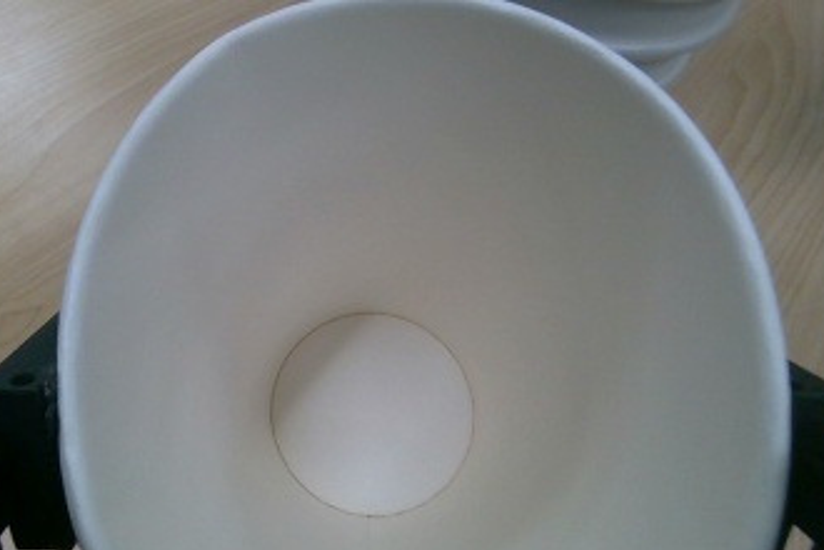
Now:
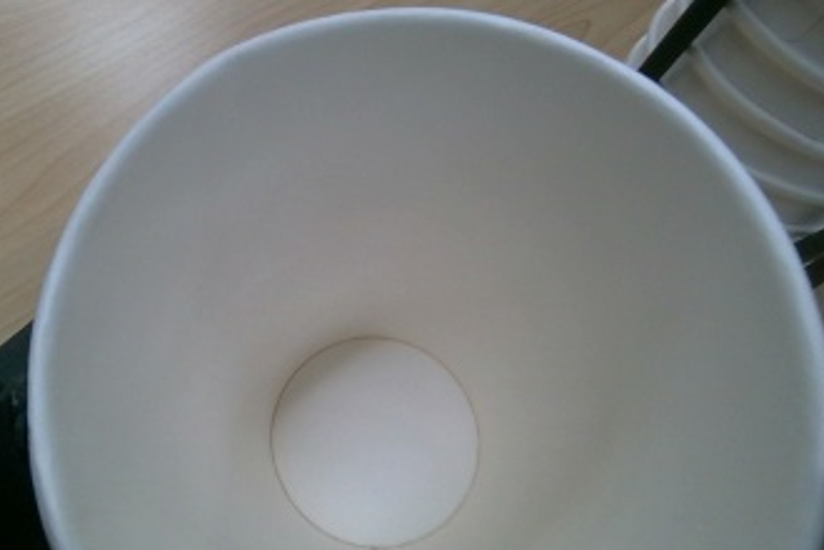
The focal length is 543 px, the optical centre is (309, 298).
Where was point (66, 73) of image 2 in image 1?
out of view
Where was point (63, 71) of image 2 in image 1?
out of view
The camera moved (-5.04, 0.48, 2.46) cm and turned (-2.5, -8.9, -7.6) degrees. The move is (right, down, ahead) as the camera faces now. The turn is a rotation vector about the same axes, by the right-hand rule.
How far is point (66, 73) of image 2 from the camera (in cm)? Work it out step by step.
Match in image 1: out of view, so can't triangulate
Depth by eye ≈ 22.2 cm
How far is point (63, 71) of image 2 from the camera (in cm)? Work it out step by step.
Match in image 1: out of view, so can't triangulate
Depth by eye ≈ 22.3 cm
